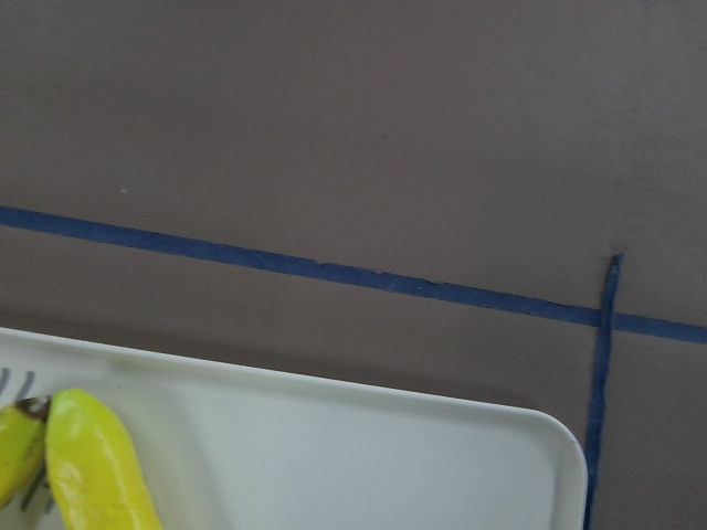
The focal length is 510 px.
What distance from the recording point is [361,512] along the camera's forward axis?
0.262 metres

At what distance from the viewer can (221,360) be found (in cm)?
26.6

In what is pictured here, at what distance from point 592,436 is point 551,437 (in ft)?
0.090

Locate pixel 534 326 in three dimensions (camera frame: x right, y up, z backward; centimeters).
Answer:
(10.1, -3.3, -28.7)

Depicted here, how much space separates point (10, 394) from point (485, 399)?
24.2 centimetres

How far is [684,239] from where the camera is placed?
304mm

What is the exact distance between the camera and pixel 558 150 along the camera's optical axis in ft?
0.994

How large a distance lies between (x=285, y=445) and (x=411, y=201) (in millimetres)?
147

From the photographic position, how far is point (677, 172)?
0.309 m

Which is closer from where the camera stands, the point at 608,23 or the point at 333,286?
the point at 333,286

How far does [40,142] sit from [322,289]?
6.62 inches

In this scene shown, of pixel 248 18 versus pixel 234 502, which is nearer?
pixel 234 502

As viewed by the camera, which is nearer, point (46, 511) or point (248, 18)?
point (46, 511)

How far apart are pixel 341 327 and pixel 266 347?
4.1 centimetres

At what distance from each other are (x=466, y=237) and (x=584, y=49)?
14.3cm

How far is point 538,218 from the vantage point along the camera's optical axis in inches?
11.65

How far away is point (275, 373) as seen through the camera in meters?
0.262

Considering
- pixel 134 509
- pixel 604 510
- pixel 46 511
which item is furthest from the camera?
pixel 604 510

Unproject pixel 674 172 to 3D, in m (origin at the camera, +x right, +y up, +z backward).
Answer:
(0.193, 0.057, -0.309)

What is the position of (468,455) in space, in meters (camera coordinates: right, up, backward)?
(0.061, -0.099, -0.271)

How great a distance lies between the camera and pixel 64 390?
238 millimetres

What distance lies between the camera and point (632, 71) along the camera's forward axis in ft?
1.035

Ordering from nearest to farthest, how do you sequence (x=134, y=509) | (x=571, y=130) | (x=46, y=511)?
(x=134, y=509) → (x=46, y=511) → (x=571, y=130)
